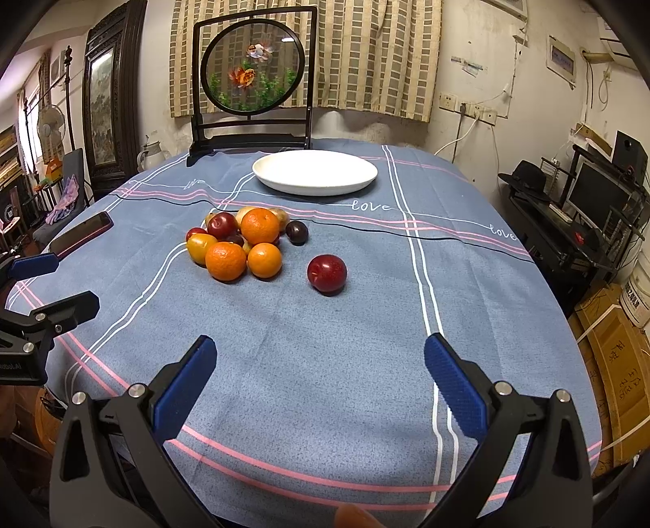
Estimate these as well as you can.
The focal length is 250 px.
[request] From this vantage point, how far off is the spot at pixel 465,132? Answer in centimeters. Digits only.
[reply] 100.9
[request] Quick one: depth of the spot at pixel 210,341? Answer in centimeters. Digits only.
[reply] 9.9
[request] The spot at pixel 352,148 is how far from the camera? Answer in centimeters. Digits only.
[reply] 66.4
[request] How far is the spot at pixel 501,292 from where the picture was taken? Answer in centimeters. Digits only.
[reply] 25.3
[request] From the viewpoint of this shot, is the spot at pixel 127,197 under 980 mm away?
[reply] Yes
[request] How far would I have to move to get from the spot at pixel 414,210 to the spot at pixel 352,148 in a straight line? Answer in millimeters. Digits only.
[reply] 373
